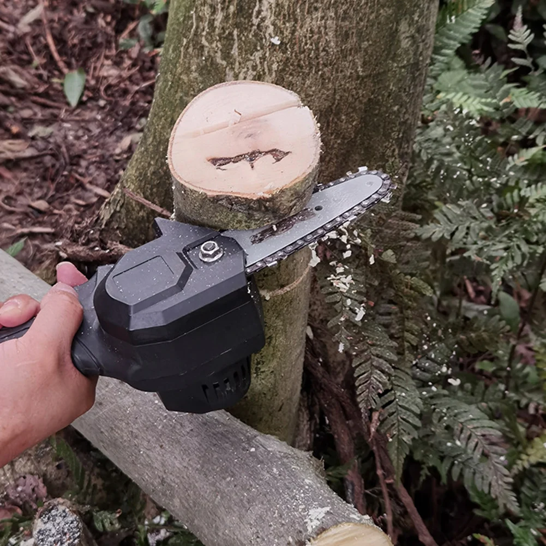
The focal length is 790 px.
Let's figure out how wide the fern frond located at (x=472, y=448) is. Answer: ~7.6 cm
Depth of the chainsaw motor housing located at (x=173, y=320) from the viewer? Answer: ~60.2 cm
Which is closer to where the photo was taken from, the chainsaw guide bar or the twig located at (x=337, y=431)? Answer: The chainsaw guide bar
